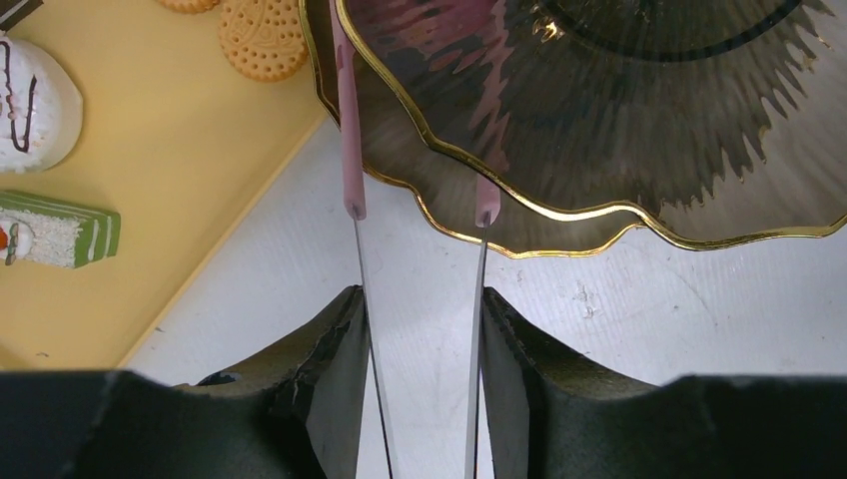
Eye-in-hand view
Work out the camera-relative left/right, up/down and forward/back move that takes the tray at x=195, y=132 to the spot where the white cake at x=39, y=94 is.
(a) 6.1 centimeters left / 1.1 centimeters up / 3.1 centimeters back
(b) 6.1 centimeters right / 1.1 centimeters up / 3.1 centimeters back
a
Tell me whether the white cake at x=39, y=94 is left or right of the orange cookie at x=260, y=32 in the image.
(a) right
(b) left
b
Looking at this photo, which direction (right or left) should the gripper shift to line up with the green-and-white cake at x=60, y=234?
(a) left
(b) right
a
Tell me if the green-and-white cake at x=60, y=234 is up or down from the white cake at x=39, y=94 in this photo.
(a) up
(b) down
b
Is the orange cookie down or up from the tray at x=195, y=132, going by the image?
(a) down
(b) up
b
